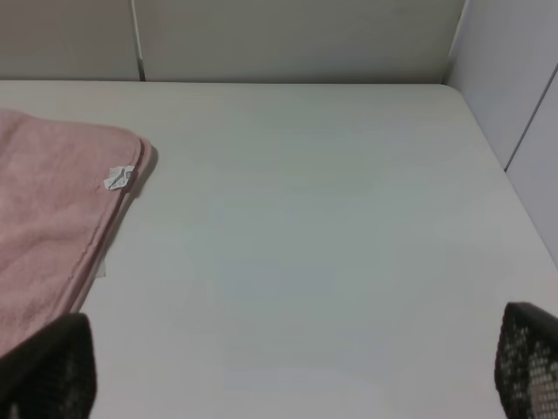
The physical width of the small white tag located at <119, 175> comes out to 2.4 cm.
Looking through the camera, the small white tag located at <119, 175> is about 53.4 cm away.
